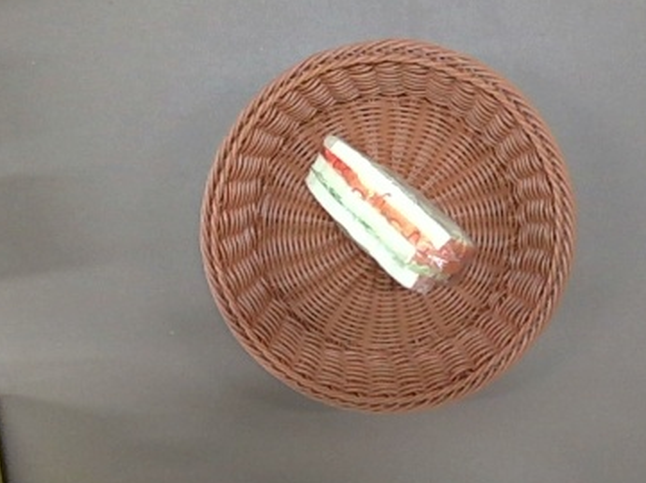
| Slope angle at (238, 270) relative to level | 59 deg |
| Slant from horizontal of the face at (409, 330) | 5 deg |
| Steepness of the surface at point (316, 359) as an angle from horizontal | 55 deg |
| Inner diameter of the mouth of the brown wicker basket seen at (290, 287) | 27.4 cm |
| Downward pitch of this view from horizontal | 82 deg |
